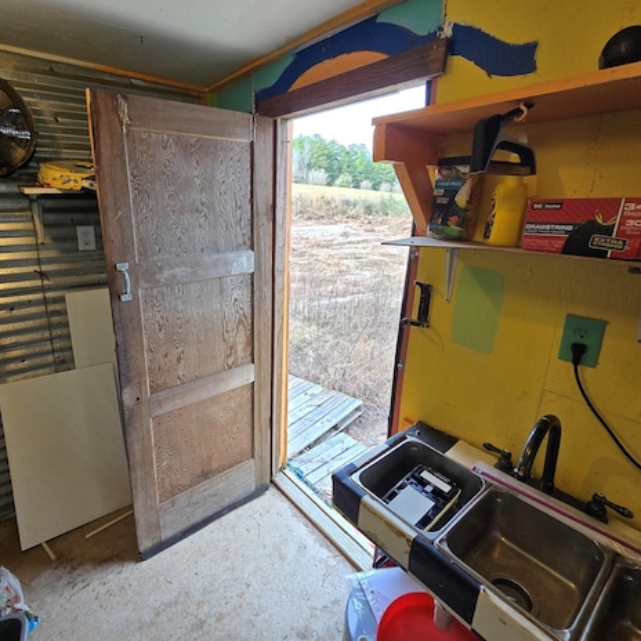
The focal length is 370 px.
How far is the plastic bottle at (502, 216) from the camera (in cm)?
98.8
